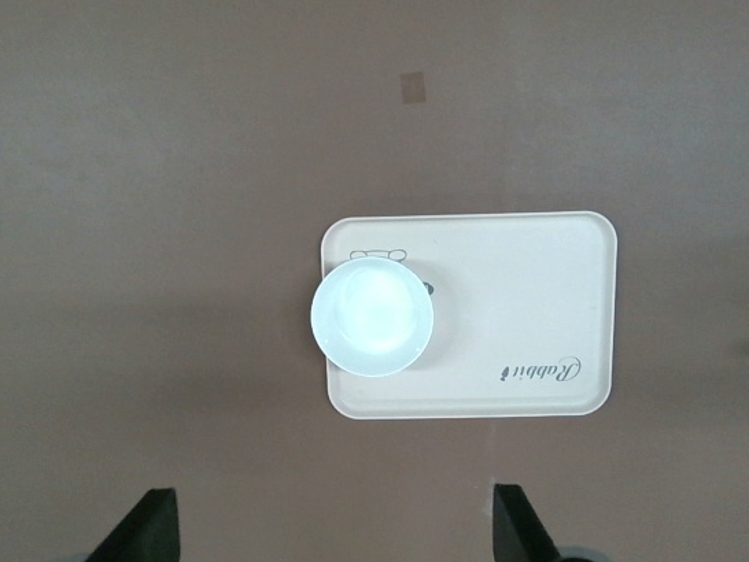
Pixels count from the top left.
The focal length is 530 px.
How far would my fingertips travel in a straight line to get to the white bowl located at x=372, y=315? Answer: Around 393 millimeters.
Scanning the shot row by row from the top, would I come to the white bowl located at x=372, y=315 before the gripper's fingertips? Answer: Yes.
